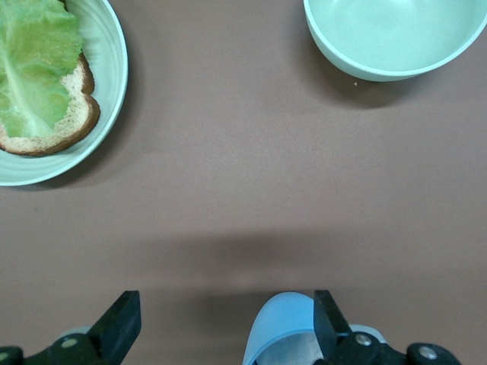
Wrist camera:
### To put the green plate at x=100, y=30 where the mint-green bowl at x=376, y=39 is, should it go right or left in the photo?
Right.

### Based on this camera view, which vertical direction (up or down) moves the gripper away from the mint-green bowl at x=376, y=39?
Down.

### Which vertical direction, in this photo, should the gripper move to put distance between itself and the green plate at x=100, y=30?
Down.

